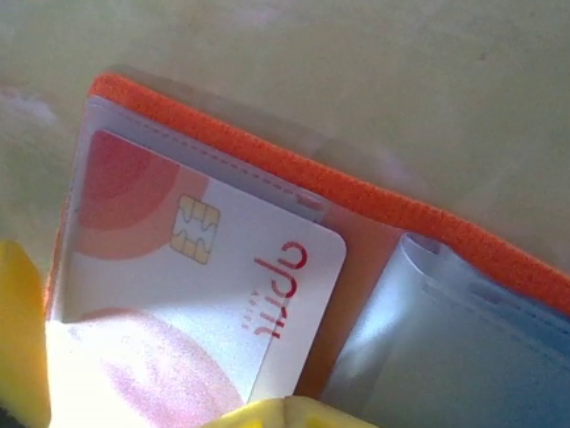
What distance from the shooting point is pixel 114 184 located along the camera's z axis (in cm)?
10.4

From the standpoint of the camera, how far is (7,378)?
0.09 metres

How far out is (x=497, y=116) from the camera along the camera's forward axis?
7.6 centimetres

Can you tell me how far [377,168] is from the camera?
0.09 metres

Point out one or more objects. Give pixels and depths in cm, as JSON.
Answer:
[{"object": "white card", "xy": [208, 289], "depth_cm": 10.1}]

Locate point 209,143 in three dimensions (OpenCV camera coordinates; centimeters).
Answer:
(-1.4, -1.3, 9.6)

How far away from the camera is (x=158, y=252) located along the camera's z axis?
0.10 m

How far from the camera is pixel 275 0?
0.09 meters

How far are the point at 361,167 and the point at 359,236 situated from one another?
1.2cm

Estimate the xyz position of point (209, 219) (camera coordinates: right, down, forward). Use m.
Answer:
(-0.014, 0.001, 0.098)

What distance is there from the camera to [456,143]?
0.08 m

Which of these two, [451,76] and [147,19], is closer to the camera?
[451,76]

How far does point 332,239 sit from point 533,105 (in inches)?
1.46

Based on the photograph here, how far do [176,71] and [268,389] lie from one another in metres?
0.07

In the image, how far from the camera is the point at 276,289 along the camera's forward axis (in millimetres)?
95

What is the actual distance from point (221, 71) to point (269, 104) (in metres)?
0.01
